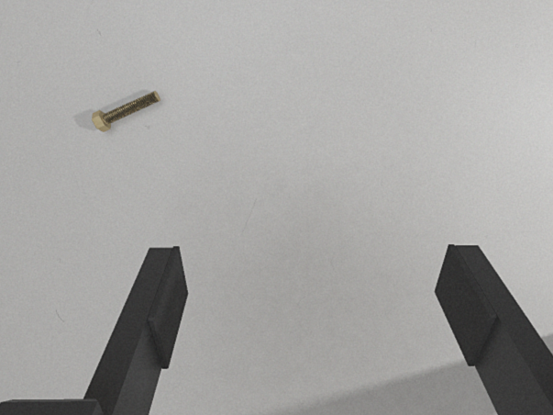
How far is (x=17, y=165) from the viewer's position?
0.942 feet

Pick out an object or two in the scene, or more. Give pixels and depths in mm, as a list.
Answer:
- bolt [123,111]: 269 mm

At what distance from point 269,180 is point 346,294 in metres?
0.120

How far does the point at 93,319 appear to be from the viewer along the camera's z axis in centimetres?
32.9

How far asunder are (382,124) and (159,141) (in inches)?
6.57

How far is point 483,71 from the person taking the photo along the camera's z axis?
278mm

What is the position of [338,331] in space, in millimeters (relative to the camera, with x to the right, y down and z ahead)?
(56, 110, 342)

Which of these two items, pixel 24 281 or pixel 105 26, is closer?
pixel 105 26

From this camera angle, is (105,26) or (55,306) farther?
(55,306)

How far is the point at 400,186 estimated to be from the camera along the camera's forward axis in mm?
303

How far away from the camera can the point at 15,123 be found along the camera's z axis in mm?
278

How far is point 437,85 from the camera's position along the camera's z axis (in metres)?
0.280

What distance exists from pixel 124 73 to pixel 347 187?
18.2 centimetres

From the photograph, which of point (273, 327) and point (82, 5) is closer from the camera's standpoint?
point (82, 5)

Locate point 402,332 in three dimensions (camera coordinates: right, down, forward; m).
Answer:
(0.113, 0.112, 0.344)

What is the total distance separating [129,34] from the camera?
0.863 feet

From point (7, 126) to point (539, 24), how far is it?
1.264 ft

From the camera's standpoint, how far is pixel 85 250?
30.9cm
